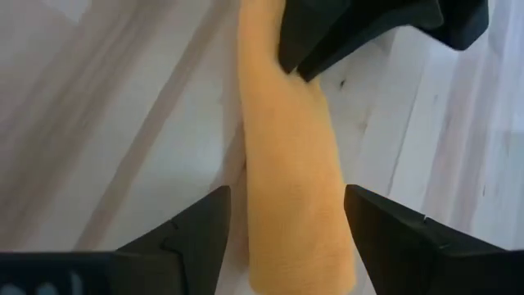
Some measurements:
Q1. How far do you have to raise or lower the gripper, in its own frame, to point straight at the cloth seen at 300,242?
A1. down: 3.3 cm

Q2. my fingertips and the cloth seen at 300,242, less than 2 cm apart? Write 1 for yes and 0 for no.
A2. 0

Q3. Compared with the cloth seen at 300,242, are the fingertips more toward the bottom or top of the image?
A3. top

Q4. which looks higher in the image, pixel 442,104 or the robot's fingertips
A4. pixel 442,104

